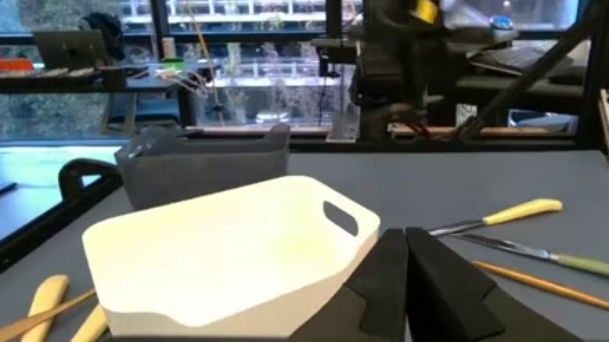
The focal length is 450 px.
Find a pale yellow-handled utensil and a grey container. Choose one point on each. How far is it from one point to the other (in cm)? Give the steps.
Pale yellow-handled utensil: at (541, 205), depth ≈ 54.4 cm
Grey container: at (176, 169), depth ≈ 51.1 cm
Offset in the image plane ≈ 43.3 cm
Depth offset = 54.4 - 51.1 = 3.3 cm
Total distance = √(offset in the image plane² + depth offset²) = √(43.3² + 3.3²) = 43.4 cm
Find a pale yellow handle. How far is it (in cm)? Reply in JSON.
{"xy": [53, 288], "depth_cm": 38.1}
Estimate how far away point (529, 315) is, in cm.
6.5
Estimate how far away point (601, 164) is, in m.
0.71
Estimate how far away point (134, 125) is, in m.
2.85
